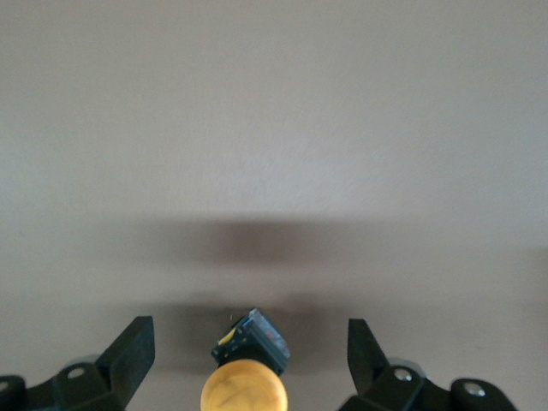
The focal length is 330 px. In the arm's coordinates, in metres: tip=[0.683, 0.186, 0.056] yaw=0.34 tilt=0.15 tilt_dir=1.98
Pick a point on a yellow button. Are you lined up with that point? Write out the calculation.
Yellow button: pixel (249, 384)
Spot straight below the gripper: (260, 298)
Error right in the image: about 0.000 m
Error up in the image: about -0.016 m
Image right, in the arm's axes = (cos(yaw), sin(yaw)) = (cos(0.34), sin(0.34)) = (0.943, 0.333)
Image up, in the arm's axes = (-sin(yaw), cos(yaw)) = (-0.333, 0.943)
Move = error right * image right + error up * image up = 0.000 * (0.943, 0.333) + (-0.016) * (-0.333, 0.943) = (0.005, -0.015) m
Goal = tip + move = (0.683, 0.186) + (0.005, -0.015) = (0.688, 0.171) m
Length of the move = sqrt(0.005^2 + (-0.015)^2) = 0.016 m
Lined up (within 0.02 m)? 0.016 < 0.02, so yes
